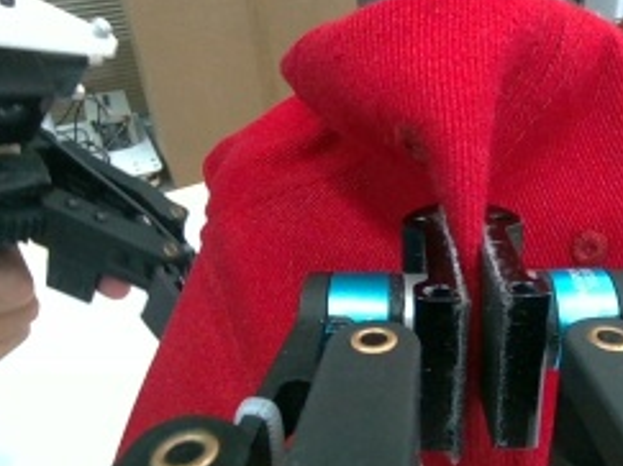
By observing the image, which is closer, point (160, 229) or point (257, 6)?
point (160, 229)

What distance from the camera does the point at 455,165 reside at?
90 mm

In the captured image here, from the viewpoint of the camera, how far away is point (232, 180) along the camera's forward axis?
13.6 cm

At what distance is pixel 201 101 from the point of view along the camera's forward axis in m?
1.858

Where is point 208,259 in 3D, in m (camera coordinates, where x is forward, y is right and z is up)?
(0.138, -0.024, -0.006)

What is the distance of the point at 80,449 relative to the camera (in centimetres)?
33.9

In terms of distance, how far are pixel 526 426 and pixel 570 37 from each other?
0.221 ft

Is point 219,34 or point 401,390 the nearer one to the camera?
point 401,390

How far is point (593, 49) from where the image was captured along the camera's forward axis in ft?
0.314

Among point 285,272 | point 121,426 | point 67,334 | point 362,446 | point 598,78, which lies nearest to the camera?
point 362,446

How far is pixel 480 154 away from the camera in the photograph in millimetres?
89

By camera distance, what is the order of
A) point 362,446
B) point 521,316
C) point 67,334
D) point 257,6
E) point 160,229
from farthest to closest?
1. point 257,6
2. point 67,334
3. point 160,229
4. point 521,316
5. point 362,446

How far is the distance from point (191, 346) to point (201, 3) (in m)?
1.745

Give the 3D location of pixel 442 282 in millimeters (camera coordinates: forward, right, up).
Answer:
(82, 20, -8)

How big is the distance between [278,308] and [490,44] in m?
0.067

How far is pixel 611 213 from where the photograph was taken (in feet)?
0.325

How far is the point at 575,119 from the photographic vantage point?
0.102 metres

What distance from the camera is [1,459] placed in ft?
1.119

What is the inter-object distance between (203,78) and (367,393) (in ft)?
6.123

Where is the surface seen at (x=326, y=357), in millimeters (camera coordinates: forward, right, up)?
(67, 2, -15)

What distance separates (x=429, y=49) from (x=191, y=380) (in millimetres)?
93

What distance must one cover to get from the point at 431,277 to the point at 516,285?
0.014 metres

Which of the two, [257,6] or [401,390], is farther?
[257,6]
